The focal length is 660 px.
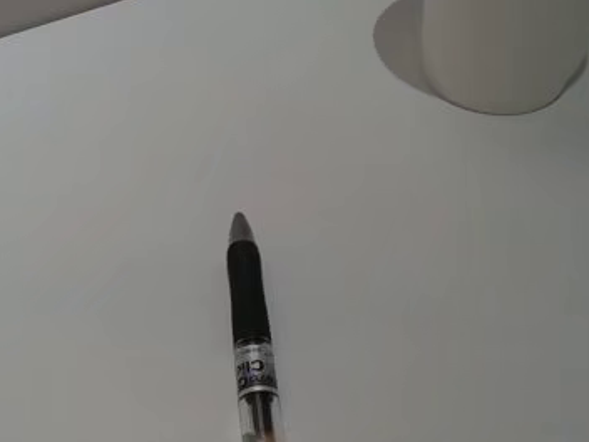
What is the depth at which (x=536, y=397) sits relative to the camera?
0.197m

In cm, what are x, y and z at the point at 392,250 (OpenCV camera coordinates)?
(3.3, 1.1, 23.1)

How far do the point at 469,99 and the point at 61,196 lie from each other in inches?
6.50

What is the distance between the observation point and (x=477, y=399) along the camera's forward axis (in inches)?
7.71

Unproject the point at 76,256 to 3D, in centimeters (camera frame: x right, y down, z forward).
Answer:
(-7.6, 1.3, 22.4)

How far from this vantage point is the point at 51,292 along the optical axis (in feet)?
0.703

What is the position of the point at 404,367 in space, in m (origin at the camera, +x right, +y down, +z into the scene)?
(0.033, 0.045, 0.202)

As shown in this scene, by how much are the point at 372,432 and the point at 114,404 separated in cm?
7.7

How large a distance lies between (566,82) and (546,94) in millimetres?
12

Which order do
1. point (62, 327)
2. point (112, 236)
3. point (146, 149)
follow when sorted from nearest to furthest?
point (62, 327), point (112, 236), point (146, 149)

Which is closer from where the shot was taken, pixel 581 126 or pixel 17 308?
pixel 17 308

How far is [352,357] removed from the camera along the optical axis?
0.666 ft

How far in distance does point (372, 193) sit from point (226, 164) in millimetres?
56

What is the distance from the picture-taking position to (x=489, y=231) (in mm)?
237

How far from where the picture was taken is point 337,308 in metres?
0.214

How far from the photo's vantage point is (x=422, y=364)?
7.98 inches

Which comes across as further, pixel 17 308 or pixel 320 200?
pixel 320 200

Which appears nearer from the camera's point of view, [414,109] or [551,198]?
[551,198]

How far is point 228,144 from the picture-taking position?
26.2 cm

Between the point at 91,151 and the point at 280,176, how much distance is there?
75 millimetres

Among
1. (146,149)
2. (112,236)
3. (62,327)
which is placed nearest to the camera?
(62,327)

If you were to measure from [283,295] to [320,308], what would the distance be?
0.013m

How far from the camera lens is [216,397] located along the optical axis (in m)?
0.196
